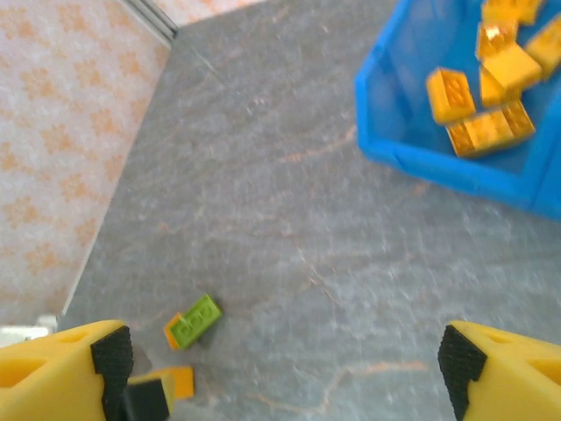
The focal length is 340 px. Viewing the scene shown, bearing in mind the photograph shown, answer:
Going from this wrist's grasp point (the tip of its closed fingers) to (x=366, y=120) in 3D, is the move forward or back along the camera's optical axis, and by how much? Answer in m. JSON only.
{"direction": "forward", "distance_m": 0.217}

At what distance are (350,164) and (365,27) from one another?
0.673ft

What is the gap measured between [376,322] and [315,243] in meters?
0.107

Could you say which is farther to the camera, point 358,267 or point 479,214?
point 358,267

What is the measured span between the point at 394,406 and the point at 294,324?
122mm

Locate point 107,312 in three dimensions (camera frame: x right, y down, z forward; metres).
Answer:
(-0.275, 0.164, 0.530)

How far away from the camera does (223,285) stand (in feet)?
1.418

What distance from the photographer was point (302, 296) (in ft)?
1.223

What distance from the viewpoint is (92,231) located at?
695 mm

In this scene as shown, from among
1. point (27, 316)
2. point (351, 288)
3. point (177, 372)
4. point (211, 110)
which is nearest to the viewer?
point (351, 288)

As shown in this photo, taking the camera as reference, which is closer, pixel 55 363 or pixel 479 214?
pixel 55 363

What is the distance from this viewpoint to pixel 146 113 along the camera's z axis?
26.54 inches

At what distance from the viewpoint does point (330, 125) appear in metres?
0.433

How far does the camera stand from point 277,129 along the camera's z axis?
0.478m

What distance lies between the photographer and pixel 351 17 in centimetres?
48.1

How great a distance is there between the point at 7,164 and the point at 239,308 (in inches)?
18.84

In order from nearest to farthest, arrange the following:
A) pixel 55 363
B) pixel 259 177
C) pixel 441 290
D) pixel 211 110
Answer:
pixel 55 363 < pixel 441 290 < pixel 259 177 < pixel 211 110

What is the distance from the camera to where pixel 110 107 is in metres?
0.698

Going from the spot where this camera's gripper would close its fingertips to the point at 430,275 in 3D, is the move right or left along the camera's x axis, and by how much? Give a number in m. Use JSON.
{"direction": "right", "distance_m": 0.135}

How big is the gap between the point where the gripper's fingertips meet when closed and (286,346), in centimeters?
29.2

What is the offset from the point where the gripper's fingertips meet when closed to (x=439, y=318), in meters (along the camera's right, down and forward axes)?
(0.137, 0.063, 0.206)

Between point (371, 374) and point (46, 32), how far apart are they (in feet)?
2.393

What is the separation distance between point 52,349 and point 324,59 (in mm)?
483

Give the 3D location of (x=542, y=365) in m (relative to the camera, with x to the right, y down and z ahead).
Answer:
(0.052, 0.032, 0.069)

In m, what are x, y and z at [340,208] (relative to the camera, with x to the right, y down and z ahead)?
(0.063, 0.001, 0.386)

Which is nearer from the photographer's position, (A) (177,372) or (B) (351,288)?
(B) (351,288)

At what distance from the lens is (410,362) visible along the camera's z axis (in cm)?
29.9
